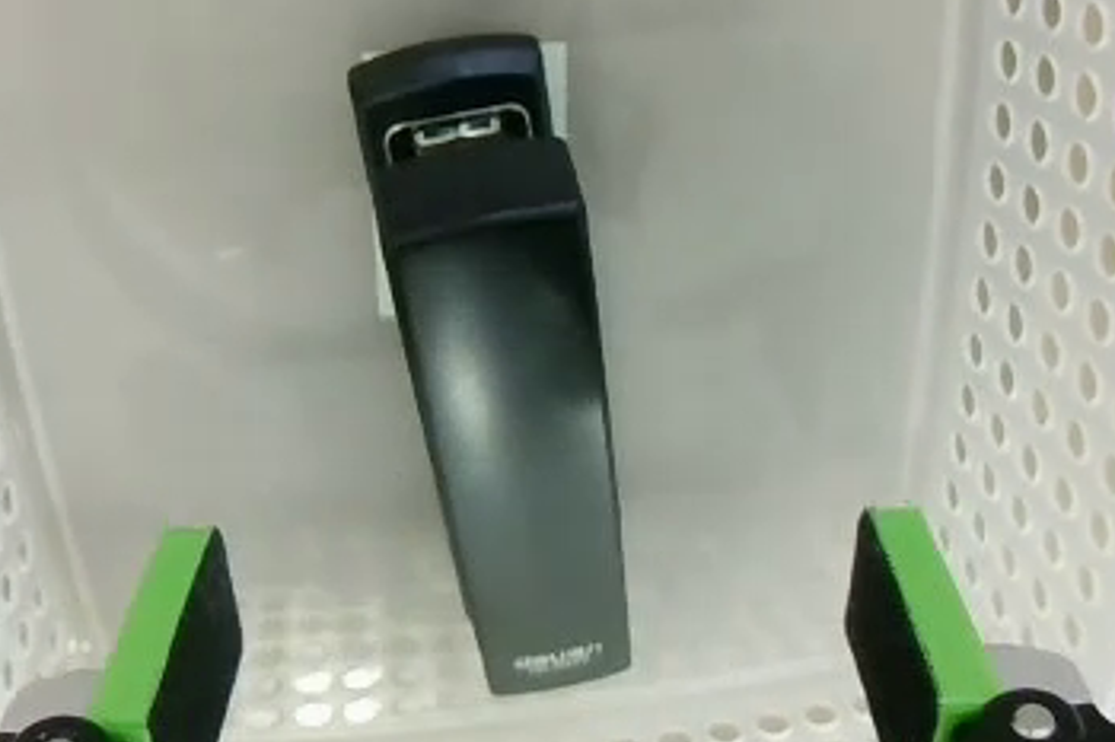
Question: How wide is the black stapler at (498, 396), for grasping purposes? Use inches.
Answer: 1.1in

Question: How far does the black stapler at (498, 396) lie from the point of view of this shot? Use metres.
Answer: 0.170m

